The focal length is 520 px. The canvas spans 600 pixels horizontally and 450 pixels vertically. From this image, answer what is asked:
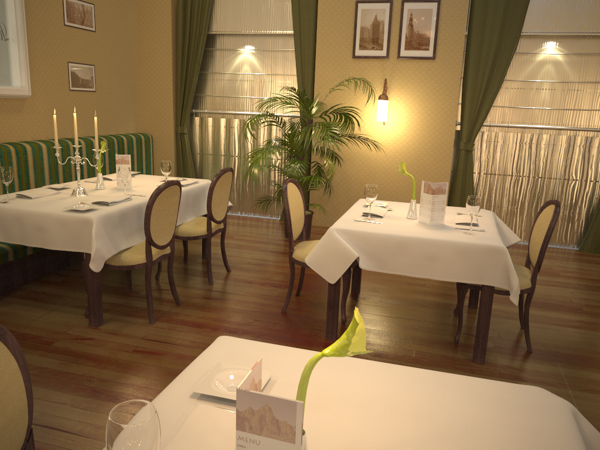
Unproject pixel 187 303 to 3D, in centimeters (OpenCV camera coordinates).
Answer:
(-84, 58, 388)

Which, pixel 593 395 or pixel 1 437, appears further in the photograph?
pixel 593 395

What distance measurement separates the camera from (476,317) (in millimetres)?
3818

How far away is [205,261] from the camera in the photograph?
4.89 m

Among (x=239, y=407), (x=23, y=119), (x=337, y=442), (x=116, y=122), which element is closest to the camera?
(x=239, y=407)

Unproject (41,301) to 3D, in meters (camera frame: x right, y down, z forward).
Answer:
(-1.89, 0.56, 3.80)

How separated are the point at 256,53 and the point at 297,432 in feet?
20.4

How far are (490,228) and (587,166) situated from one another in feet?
10.3

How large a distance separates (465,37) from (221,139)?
3.20m

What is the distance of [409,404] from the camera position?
1.31 metres

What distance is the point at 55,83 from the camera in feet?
17.5

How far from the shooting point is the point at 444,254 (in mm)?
2997

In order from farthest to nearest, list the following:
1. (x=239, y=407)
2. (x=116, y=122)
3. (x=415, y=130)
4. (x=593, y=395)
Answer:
(x=116, y=122) > (x=415, y=130) > (x=593, y=395) > (x=239, y=407)

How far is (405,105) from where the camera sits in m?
5.92

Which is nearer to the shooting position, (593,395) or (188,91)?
(593,395)

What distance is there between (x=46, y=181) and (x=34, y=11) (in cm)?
163

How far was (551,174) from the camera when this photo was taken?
5813 mm

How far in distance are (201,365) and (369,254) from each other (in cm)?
182

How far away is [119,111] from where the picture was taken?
6.42m

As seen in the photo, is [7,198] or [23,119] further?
[23,119]

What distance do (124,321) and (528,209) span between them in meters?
4.59

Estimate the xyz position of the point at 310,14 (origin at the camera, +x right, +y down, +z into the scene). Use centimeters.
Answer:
(12, -243, 601)

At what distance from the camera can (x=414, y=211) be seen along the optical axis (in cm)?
349
